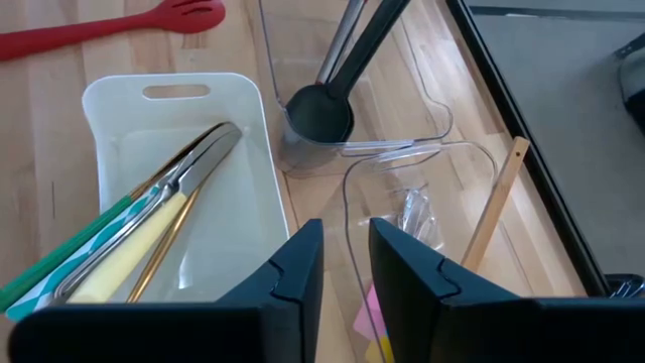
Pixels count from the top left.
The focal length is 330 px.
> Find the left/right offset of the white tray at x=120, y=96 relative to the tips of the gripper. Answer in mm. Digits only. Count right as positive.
-178
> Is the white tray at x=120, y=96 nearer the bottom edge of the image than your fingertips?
no
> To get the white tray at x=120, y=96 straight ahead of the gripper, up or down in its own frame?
up
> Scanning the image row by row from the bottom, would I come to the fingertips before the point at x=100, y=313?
no
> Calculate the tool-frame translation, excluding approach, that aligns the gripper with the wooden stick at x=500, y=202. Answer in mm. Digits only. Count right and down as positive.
162, 76
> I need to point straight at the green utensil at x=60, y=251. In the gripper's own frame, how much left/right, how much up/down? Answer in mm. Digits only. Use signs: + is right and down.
-179, 62
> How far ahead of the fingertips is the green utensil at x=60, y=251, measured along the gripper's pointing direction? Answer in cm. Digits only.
8.4
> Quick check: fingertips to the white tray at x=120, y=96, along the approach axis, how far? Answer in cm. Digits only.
18.2
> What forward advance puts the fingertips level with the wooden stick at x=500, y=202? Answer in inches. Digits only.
7.6
